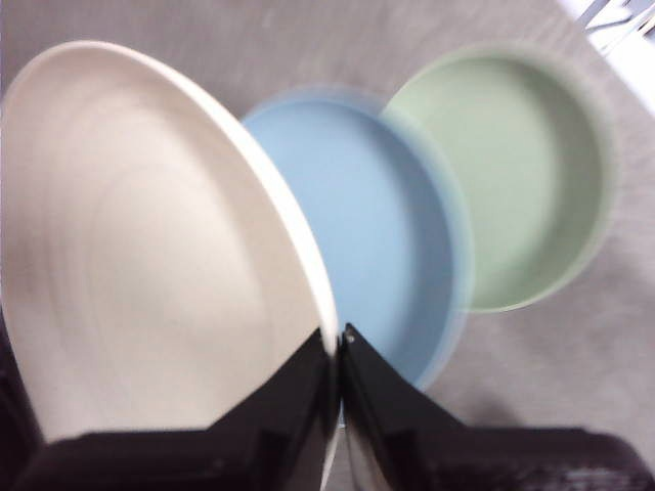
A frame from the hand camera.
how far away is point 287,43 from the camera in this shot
18.9 in
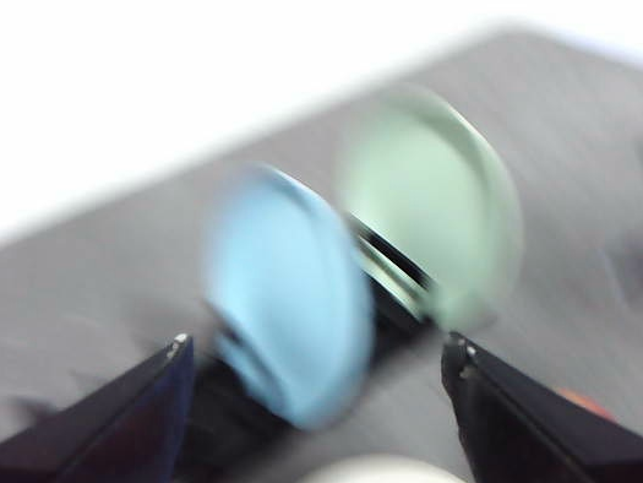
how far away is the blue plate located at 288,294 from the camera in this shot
20.1 in
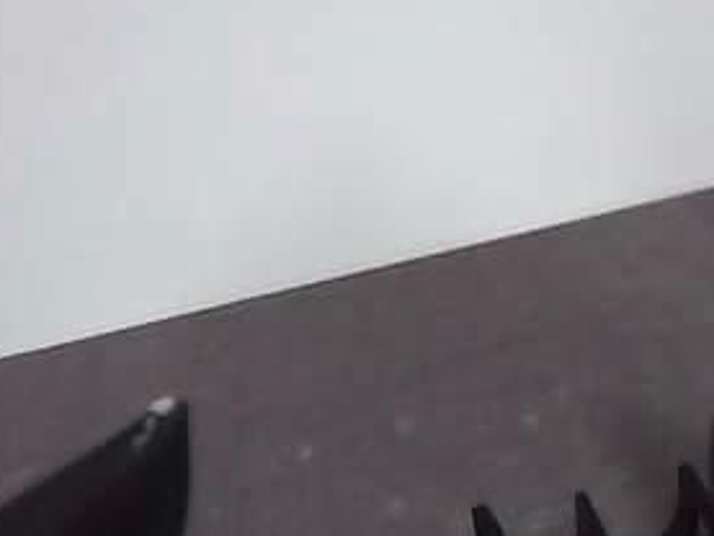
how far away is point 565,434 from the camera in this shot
28.3 in
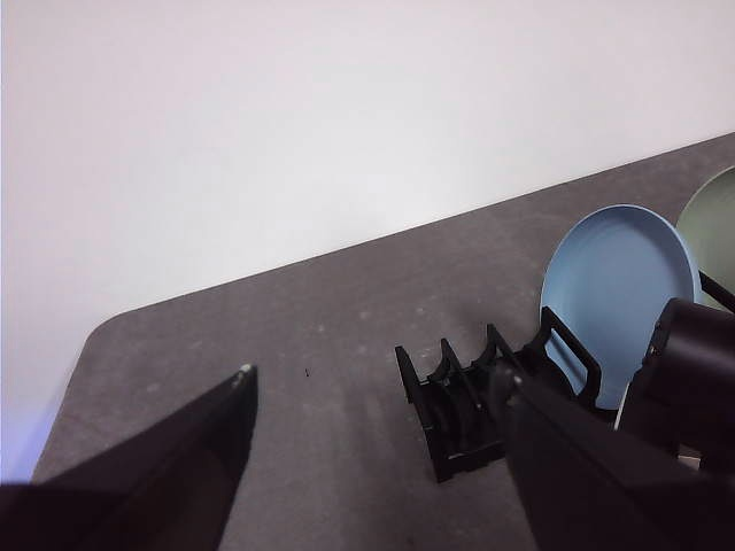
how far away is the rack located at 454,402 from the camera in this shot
21.8 in
